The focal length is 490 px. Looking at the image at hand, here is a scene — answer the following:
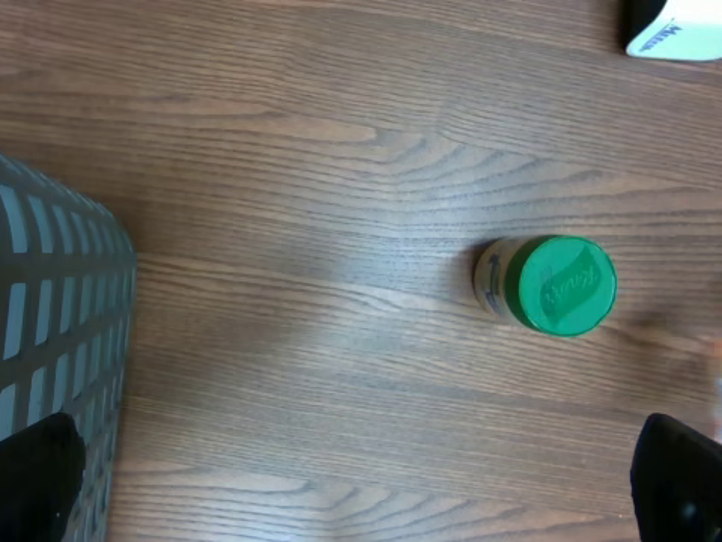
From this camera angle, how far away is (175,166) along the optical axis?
1.198 feet

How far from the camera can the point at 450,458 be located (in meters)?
0.403

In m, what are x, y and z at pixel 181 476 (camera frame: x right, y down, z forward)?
(-0.143, 0.163, 0.378)

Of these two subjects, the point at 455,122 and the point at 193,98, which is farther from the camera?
the point at 455,122

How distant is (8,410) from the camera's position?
162 millimetres

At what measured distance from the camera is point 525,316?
1.049 feet

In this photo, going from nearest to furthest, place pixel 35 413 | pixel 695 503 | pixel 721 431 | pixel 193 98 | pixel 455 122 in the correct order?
pixel 695 503 → pixel 35 413 → pixel 193 98 → pixel 455 122 → pixel 721 431

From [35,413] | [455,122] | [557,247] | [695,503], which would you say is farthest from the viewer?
[455,122]

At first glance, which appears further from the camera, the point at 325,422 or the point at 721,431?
the point at 721,431

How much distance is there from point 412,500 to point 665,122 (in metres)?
0.370

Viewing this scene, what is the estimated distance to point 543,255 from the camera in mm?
314

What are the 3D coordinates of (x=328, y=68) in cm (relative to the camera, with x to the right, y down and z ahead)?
(-2.5, -15.6, 37.6)

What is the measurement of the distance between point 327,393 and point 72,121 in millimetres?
286

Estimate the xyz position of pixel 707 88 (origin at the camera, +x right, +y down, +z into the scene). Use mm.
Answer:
(282, -149, 413)

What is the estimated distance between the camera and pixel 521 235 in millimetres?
400

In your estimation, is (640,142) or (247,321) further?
(640,142)

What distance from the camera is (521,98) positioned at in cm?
39.5

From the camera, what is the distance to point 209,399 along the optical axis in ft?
1.239

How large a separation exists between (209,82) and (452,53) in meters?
0.189

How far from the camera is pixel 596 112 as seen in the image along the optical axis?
40.3 centimetres

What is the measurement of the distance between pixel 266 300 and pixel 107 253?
0.444 feet

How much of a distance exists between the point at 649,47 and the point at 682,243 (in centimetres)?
15.8

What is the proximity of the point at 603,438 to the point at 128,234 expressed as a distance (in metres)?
0.419
